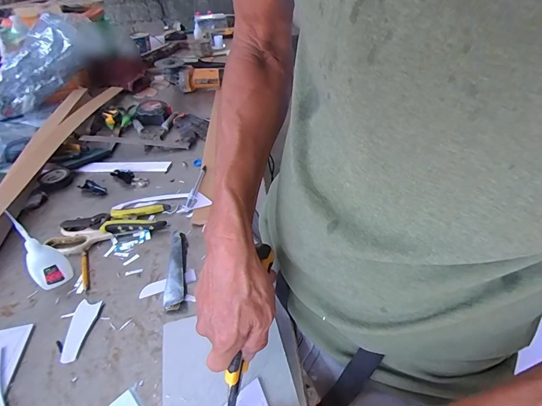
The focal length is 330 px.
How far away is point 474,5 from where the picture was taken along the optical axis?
12.6cm

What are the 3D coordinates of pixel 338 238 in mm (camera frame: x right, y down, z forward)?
(50, 26, 240)

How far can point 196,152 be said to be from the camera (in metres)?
0.768

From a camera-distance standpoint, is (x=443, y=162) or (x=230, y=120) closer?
(x=443, y=162)

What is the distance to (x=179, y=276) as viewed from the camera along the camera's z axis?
0.462 meters

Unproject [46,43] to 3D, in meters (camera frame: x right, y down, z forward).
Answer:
(-0.597, -0.426, 0.891)

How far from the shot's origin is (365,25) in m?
0.167

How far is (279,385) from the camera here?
1.151ft

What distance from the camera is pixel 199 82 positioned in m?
1.042

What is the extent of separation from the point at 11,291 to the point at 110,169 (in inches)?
12.07

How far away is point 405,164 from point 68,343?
43.6cm

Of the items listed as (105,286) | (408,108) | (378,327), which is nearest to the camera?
(408,108)

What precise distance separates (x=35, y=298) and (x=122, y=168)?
0.319 m

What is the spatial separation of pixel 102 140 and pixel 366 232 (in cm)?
76.1

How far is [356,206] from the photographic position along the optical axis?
23.8cm

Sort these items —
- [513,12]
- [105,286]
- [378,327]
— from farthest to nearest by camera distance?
[105,286], [378,327], [513,12]

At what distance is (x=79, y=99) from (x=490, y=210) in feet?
3.456

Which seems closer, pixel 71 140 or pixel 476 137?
pixel 476 137

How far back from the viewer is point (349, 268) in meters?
0.253

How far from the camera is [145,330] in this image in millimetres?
418

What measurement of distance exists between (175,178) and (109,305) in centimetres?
30.6

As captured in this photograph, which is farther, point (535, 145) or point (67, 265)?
point (67, 265)

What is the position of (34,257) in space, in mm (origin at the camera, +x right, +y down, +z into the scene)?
(-317, 73, 451)
